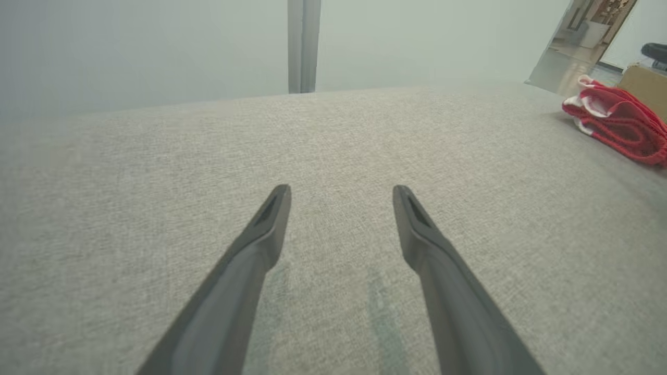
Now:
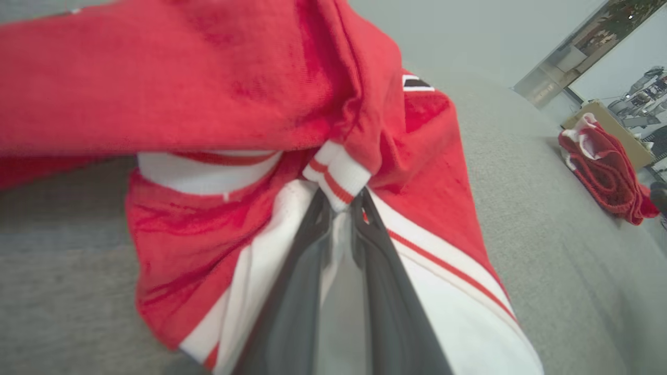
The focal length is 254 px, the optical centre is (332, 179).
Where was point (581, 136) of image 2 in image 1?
[584, 99]
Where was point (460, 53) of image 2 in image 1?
[458, 66]
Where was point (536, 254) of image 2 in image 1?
[537, 216]
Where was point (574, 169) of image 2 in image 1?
[591, 132]
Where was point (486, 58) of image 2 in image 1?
[488, 62]
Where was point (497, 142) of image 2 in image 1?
[486, 129]
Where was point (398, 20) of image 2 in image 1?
[387, 58]
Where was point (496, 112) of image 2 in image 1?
[487, 105]
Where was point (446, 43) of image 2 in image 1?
[440, 62]
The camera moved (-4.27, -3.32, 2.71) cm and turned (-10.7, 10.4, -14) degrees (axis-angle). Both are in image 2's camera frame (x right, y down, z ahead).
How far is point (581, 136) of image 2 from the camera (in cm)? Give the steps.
Same point in image 1: (584, 99)
Lens distortion: too large to triangulate
Depth ~ 32.2 cm
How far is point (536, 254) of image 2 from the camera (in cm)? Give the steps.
Same point in image 1: (537, 216)
Lens distortion: small
Without the rotation = (537, 216) rotated by (10.7, -10.4, 14) degrees = (459, 204)
Shift in x = 459 - 536 = -77 px
Pixels from centre = 459 - 332 = 127 px
Depth = (focal length * move right - pixels from centre * move ahead) / shift = (254 * (-4.27) - 127 * 2.71) / (-77) = (-1084.58 - 344.17) / (-77) = -1428.75 / (-77) = 18.6 cm
